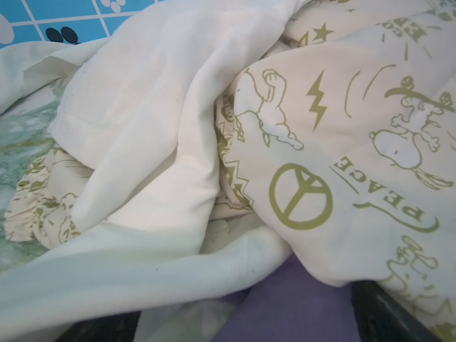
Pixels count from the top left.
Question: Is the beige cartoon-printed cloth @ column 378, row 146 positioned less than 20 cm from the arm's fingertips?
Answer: Yes.

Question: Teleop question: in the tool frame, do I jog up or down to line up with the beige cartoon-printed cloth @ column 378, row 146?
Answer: Up.

